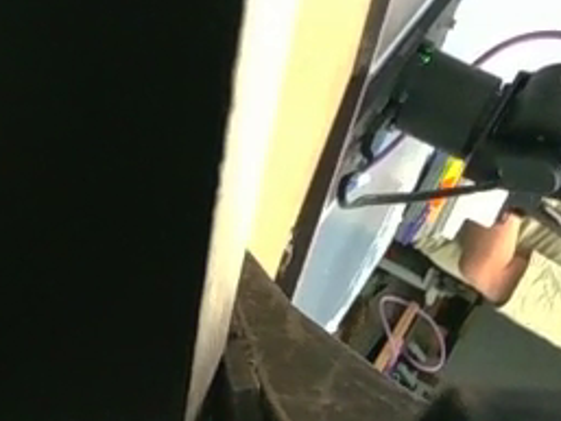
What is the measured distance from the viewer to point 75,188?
0.06 m

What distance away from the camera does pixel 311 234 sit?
2.075 feet

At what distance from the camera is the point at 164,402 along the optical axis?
0.08m

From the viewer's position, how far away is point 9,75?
56mm

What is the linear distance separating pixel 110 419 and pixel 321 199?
1.732ft

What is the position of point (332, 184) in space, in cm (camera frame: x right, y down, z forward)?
(3.0, -1.7, 60.5)

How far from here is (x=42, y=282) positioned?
0.236ft

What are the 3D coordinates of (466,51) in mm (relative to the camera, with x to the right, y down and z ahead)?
(177, -158, 956)

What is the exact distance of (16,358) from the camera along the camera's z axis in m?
0.08

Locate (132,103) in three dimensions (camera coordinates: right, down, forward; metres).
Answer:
(-0.009, -0.007, 0.056)

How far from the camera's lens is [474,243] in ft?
5.68

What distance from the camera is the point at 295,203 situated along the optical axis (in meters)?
0.57

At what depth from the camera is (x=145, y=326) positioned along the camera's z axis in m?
0.07
